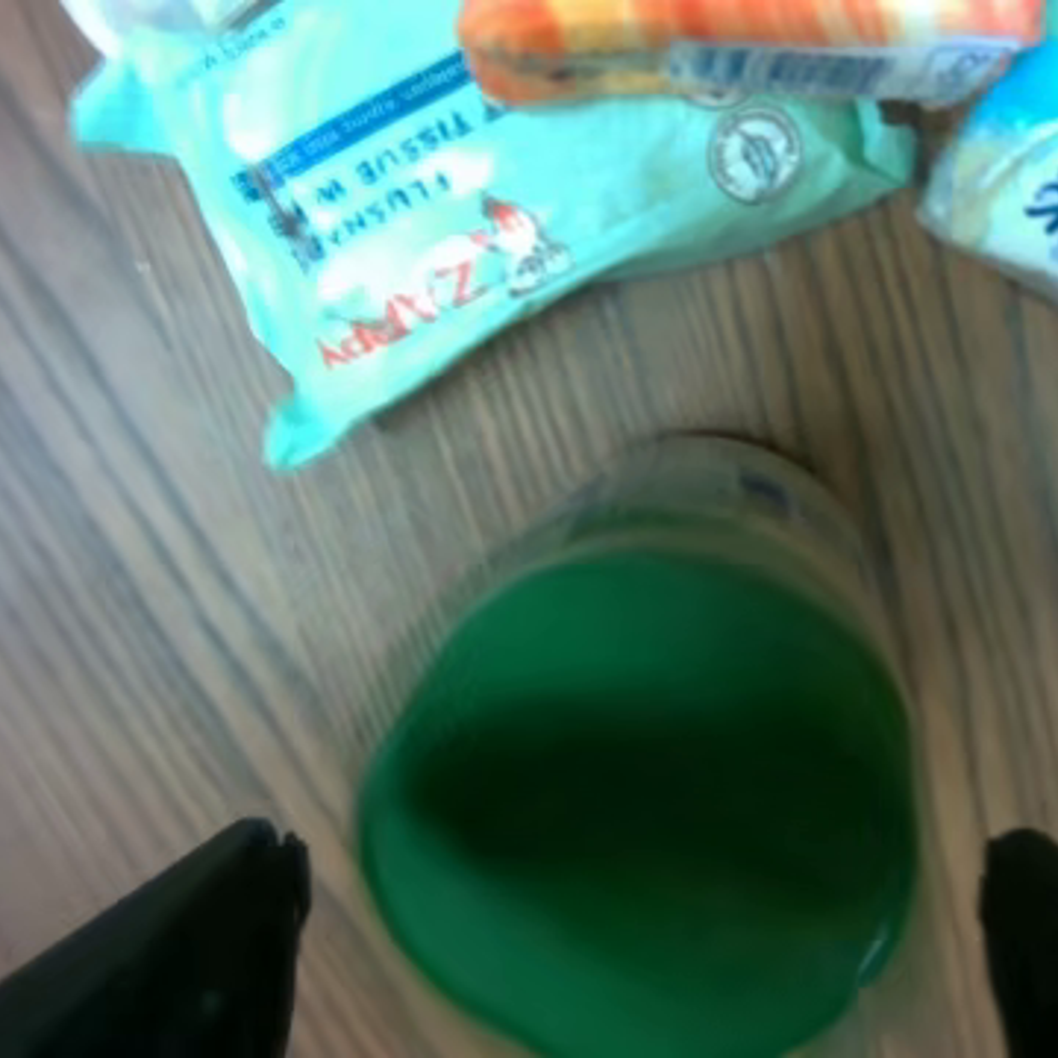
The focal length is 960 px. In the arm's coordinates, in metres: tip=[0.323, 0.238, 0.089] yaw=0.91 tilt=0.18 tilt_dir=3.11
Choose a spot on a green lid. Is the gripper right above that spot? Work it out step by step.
Green lid: at (642, 847)
Going straight down, the gripper lands at: (659, 874)
Gap right in the image ≈ -0.002 m
Gap up in the image ≈ 0.004 m
Image right, in the arm's axes = (cos(yaw), sin(yaw)) = (cos(0.91), sin(0.91)) = (0.614, 0.790)
Image up, in the arm's axes = (-sin(yaw), cos(yaw)) = (-0.790, 0.614)
Move = gap right * image right + gap up * image up = -0.002 * (0.614, 0.790) + 0.004 * (-0.790, 0.614) = (-0.004, 0.001) m
Target = tip + move = (0.323, 0.238) + (-0.004, 0.001) = (0.319, 0.239) m
Distance to move = sqrt((-0.004)^2 + 0.001^2) = 0.004 m
Lined up (within 0.02 m)? 0.004 < 0.02, so yes
